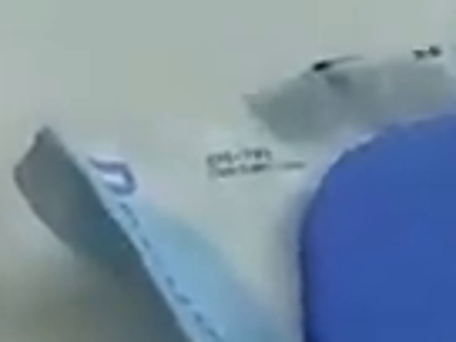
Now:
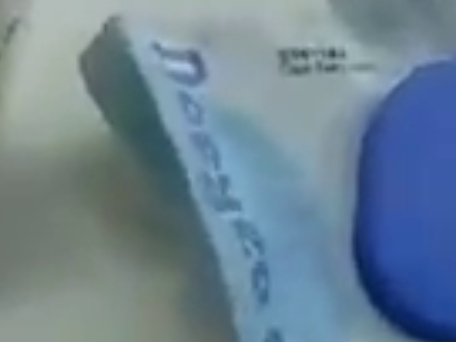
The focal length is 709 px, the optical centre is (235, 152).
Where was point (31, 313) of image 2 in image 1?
out of view
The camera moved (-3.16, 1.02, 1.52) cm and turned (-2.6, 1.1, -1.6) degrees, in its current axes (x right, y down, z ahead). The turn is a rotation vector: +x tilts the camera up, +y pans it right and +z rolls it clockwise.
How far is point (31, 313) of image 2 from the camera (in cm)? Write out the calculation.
Match in image 1: out of view, so can't triangulate
Estimated depth ≈ 13.5 cm
